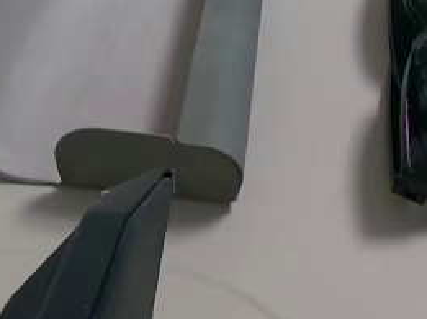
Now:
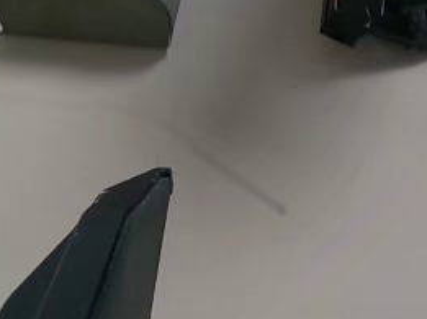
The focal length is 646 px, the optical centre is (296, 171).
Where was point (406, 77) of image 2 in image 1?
out of view
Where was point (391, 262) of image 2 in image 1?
out of view
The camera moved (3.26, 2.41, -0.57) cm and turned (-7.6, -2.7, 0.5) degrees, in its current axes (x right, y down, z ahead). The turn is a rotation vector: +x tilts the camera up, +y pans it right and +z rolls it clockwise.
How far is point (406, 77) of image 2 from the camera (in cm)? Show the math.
In image 1: out of view, so can't triangulate
Estimated depth ≈ 23.2 cm
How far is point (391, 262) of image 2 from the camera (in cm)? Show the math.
In image 1: out of view, so can't triangulate
Estimated depth ≈ 19.2 cm
